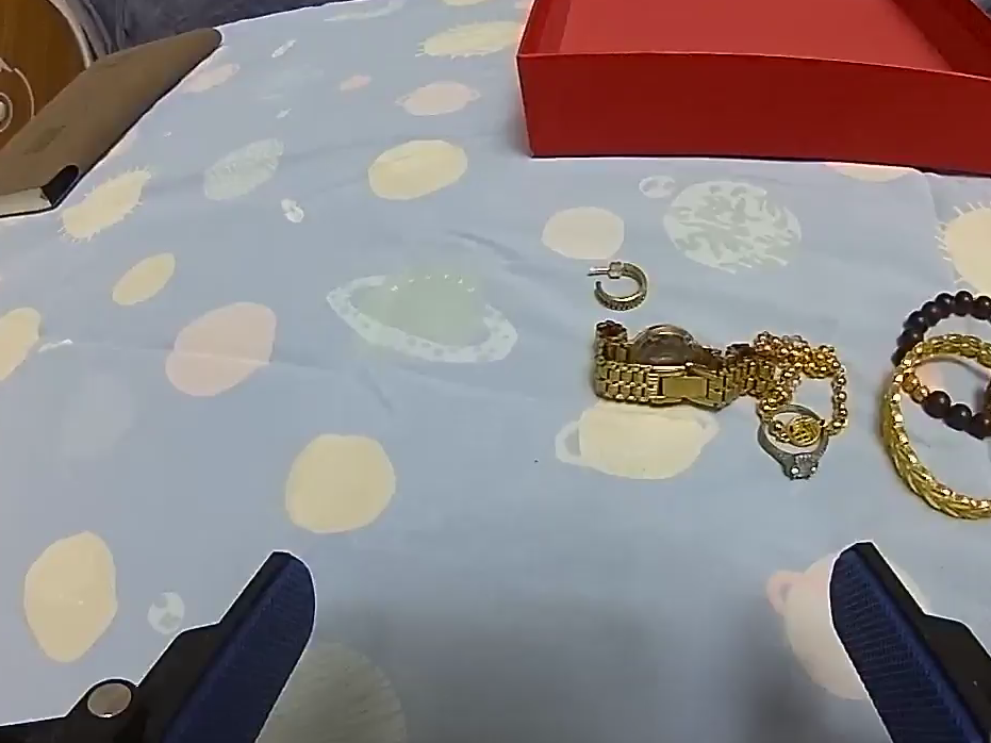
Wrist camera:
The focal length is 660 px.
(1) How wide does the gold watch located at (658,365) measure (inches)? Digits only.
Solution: 1.0
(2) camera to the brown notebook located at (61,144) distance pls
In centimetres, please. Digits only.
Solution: 33.9
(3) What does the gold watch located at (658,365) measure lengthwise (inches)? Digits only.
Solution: 2.0
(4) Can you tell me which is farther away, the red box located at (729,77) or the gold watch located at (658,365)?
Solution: red box
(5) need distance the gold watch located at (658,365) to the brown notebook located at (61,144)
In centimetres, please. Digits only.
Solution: 44.4
